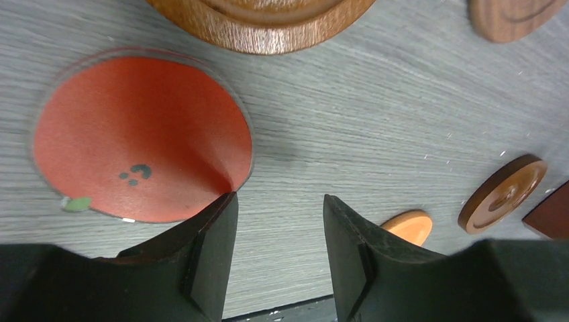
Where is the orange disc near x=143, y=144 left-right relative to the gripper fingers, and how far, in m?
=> Close to 0.054 metres left.
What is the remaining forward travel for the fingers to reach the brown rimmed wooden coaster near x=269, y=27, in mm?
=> The brown rimmed wooden coaster near x=269, y=27: 18 millimetres.
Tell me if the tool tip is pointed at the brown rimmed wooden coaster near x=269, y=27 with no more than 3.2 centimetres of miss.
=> no
